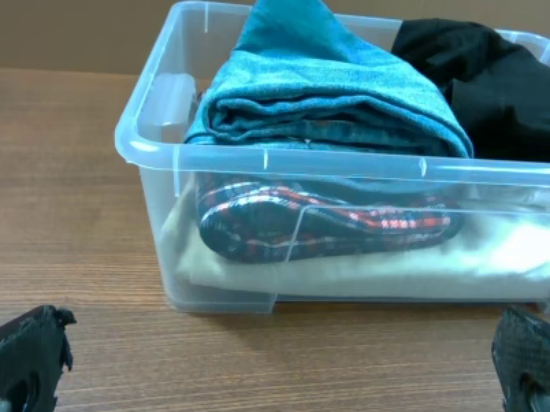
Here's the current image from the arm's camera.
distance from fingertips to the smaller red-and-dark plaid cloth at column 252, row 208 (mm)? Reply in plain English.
Straight-line range from the fingertips to the smaller red-and-dark plaid cloth at column 252, row 208: 140 mm.
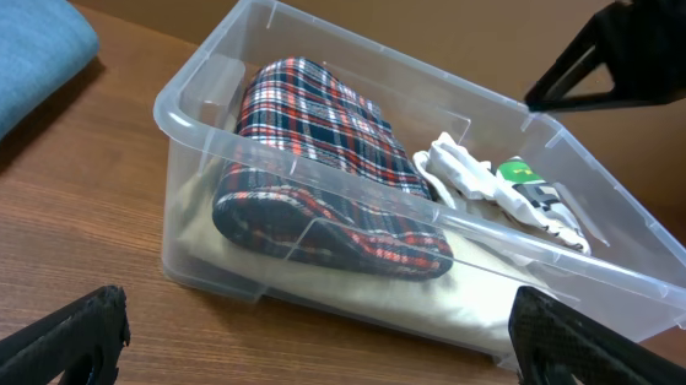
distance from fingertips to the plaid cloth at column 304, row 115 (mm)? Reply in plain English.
Straight-line range from the fingertips to the plaid cloth at column 304, row 115: 240 mm.
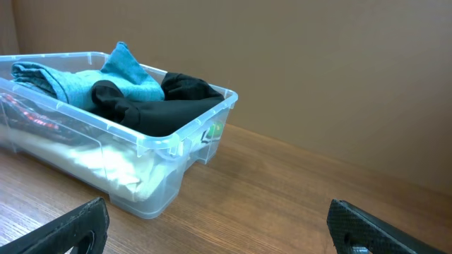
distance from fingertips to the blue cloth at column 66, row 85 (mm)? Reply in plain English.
Straight-line range from the fingertips to the blue cloth at column 66, row 85: 335 mm.
